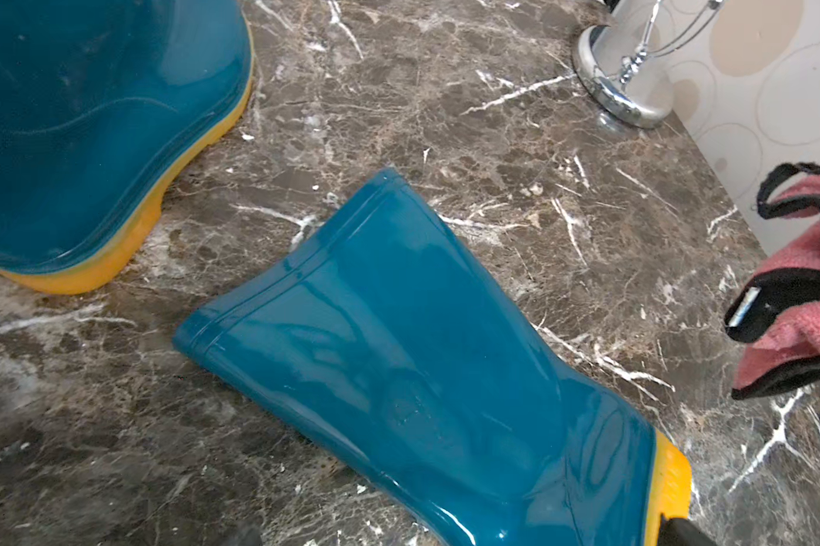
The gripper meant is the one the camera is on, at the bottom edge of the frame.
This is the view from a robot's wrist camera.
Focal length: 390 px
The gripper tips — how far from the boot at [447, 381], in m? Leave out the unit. 0.151
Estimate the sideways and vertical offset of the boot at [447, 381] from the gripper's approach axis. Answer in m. 0.006 left / 0.056 down
